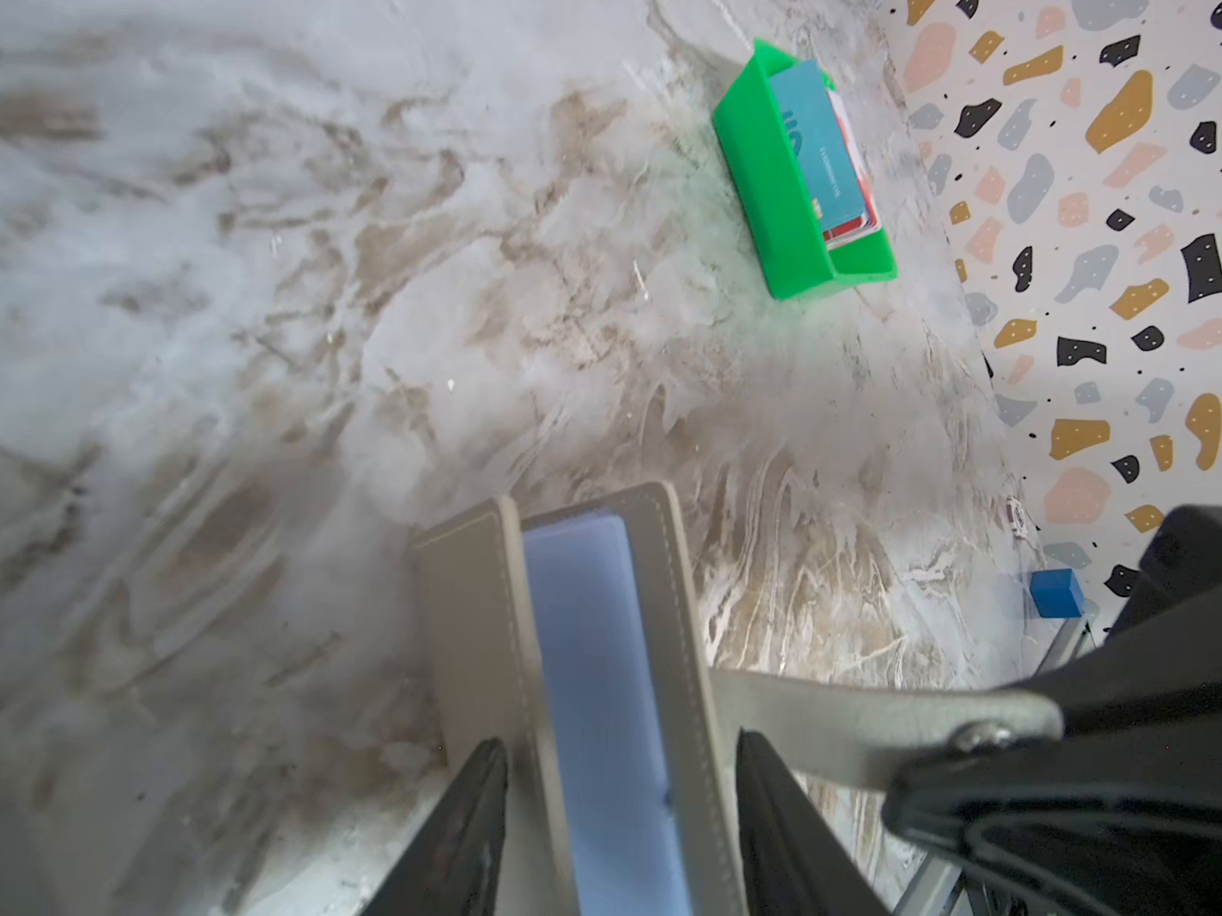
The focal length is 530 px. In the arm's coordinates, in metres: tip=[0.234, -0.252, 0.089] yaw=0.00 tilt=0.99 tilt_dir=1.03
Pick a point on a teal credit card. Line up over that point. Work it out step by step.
Teal credit card: at (799, 86)
Going straight down, the gripper lands at: (460, 738)
Error right in the picture ≈ 0.151 m
Error up in the picture ≈ 0.307 m
Picture right, in the arm's axes = (cos(yaw), sin(yaw)) = (cos(0.00), sin(0.00)) = (1.000, 0.000)
Picture up, in the arm's axes = (-sin(yaw), cos(yaw)) = (0.000, 1.000)
Move = error right × picture right + error up × picture up = 0.151 × (1.000, 0.000) + 0.307 × (0.000, 1.000) = (0.151, 0.307) m
Target = tip + move = (0.234, -0.252) + (0.151, 0.307) = (0.385, 0.055) m
Distance to move = √(0.151² + 0.307²) = 0.342 m
Already lined up (within 0.02 m)? 0.342 ≥ 0.02, so no
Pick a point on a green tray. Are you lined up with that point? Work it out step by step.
Green tray: at (804, 268)
Going straight down, the gripper lands at: (460, 738)
Error right in the picture ≈ 0.165 m
Error up in the picture ≈ 0.209 m
Picture right, in the arm's axes = (cos(yaw), sin(yaw)) = (cos(0.00), sin(0.00)) = (1.000, 0.000)
Picture up, in the arm's axes = (-sin(yaw), cos(yaw)) = (0.000, 1.000)
Move = error right × picture right + error up × picture up = 0.165 × (1.000, 0.000) + 0.209 × (0.000, 1.000) = (0.165, 0.209) m
Target = tip + move = (0.234, -0.252) + (0.165, 0.209) = (0.399, -0.043) m
Distance to move = √(0.165² + 0.209²) = 0.266 m
Lined up (within 0.02 m)? 0.266 ≥ 0.02, so no
